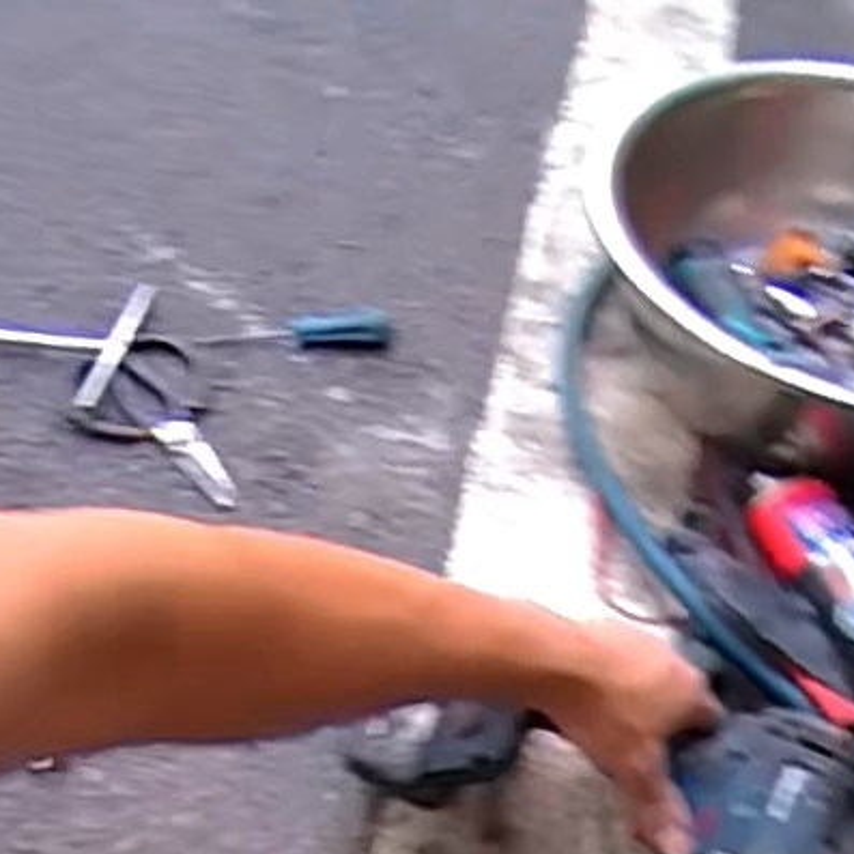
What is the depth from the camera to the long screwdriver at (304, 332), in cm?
93.5
